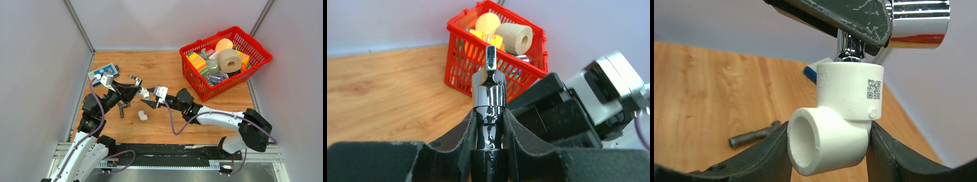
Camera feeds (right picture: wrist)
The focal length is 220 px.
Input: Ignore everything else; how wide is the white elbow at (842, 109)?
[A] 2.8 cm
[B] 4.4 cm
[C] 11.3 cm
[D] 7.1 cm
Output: B
